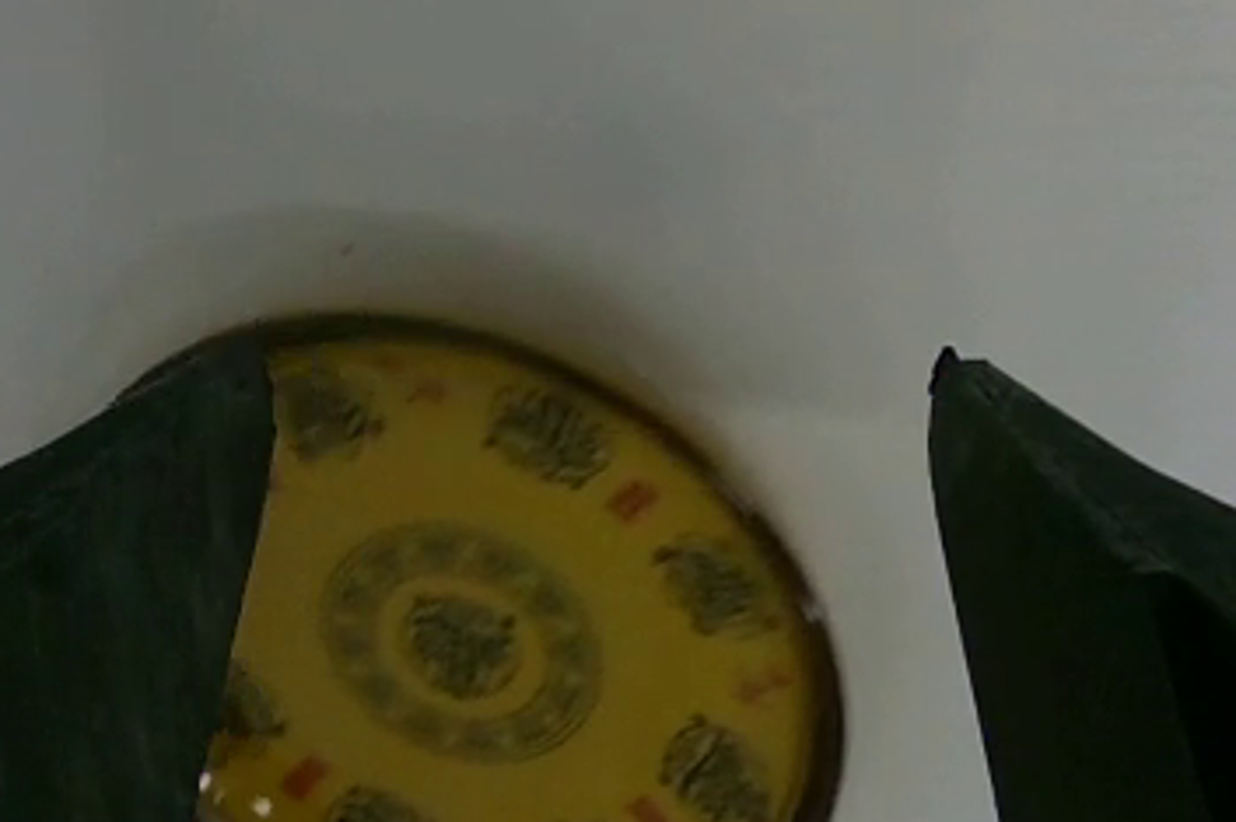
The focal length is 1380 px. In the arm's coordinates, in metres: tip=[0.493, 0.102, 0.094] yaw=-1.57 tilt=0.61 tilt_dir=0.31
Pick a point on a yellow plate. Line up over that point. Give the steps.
Yellow plate: pixel (526, 753)
Where the gripper would land: (713, 192)
Offset right in the picture ≈ -0.037 m
Offset up in the picture ≈ -0.117 m
Picture right, in the arm's axes = (cos(yaw), sin(yaw)) = (cos(-1.57), sin(-1.57)) = (0.001, -1.000)
Picture up, in the arm's axes = (-sin(yaw), cos(yaw)) = (1.000, 0.001)
Move = offset right × picture right + offset up × picture up = -0.037 × (0.001, -1.000) + (-0.117) × (1.000, 0.001) = (-0.117, 0.037) m
New position = tip + move = (0.493, 0.102) + (-0.117, 0.037) = (0.376, 0.139) m
Length of the move = √((-0.117)² + 0.037²) = 0.123 m
Lined up to begin with (within 0.02 m)? 0.123 ≥ 0.02, so no
